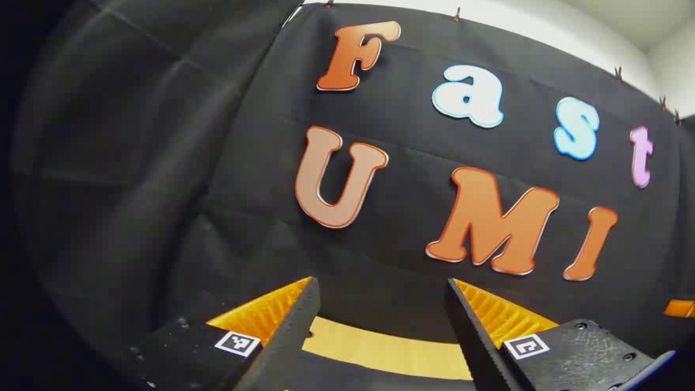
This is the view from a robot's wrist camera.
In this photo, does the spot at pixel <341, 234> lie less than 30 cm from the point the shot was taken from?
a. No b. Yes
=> a.
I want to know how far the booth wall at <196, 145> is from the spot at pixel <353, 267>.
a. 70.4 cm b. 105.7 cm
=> a.
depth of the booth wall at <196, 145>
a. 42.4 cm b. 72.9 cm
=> b.
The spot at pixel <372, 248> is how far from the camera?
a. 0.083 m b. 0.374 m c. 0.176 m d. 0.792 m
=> d.
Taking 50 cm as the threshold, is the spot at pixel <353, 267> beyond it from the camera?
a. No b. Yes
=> b.
